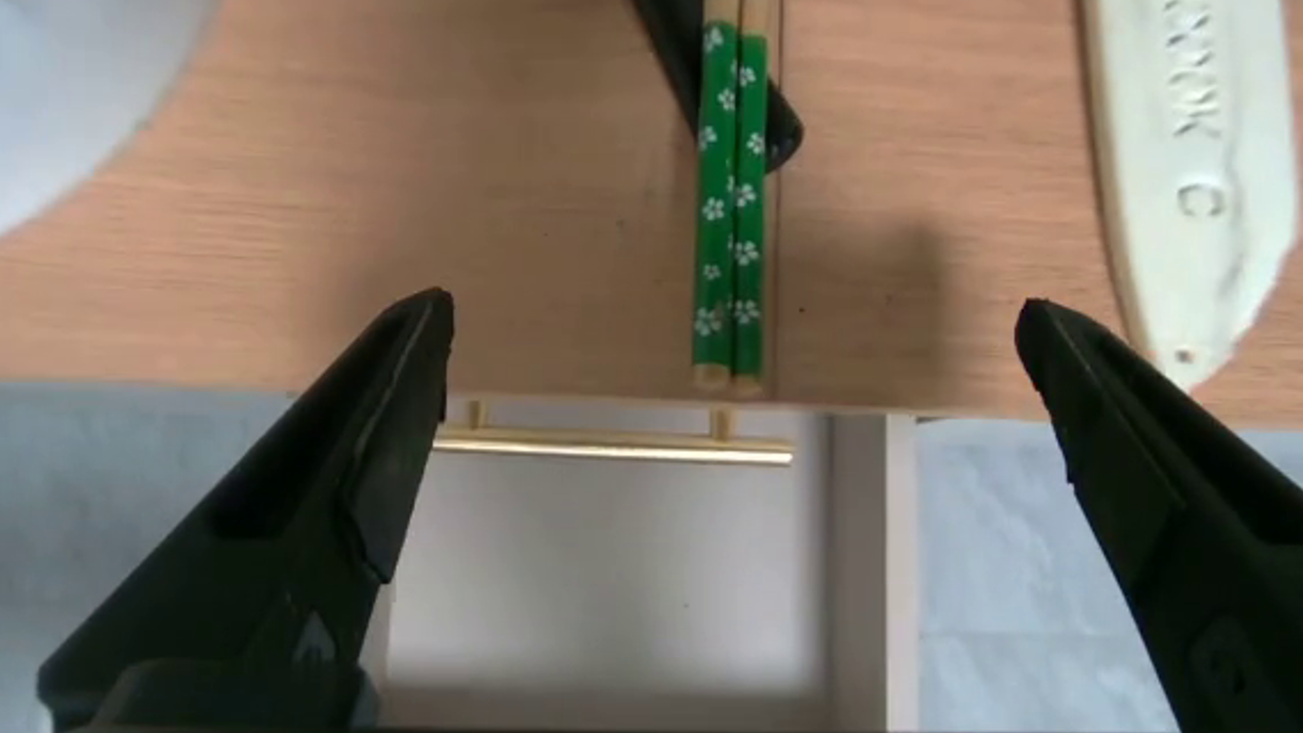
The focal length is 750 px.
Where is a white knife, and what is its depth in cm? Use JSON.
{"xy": [1189, 131], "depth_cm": 19.7}
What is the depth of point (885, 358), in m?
0.190
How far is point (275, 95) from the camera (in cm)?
18.5
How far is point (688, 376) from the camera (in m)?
0.182
